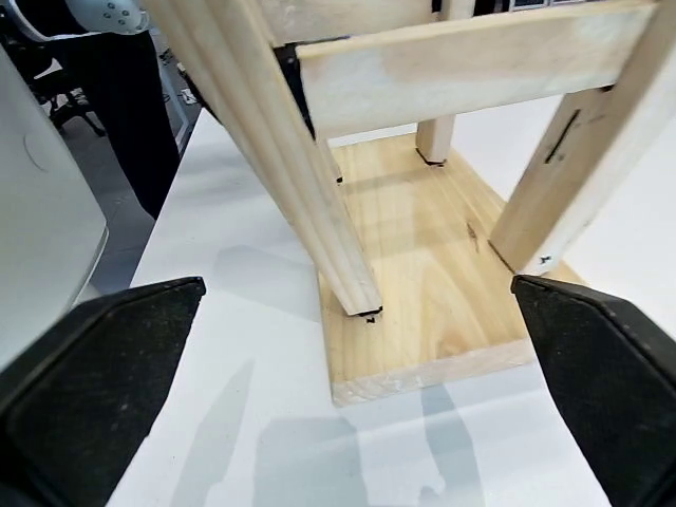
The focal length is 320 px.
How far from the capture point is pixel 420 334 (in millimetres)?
168

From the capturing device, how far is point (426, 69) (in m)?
0.09

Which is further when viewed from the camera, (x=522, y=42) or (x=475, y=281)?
(x=475, y=281)

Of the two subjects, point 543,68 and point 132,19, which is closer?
point 543,68

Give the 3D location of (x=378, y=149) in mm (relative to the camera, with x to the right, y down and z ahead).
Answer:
(29, -120, 323)

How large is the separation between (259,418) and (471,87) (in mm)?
175

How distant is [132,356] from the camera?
0.07 metres

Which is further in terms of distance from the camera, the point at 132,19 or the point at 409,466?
the point at 132,19

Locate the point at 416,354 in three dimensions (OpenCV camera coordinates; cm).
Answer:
(3.4, 4.3, 16.1)

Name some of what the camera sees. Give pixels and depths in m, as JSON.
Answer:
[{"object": "crossbar", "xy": [453, 74], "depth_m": 0.096}]

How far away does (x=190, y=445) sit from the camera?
165 millimetres

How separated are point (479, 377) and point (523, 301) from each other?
9.1cm

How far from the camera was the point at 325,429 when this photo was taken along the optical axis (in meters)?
0.16

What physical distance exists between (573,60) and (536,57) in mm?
14

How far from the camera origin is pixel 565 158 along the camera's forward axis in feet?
0.45

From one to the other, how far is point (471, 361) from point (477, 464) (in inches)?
1.75

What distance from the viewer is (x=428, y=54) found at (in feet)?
0.30

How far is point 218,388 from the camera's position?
0.613 feet
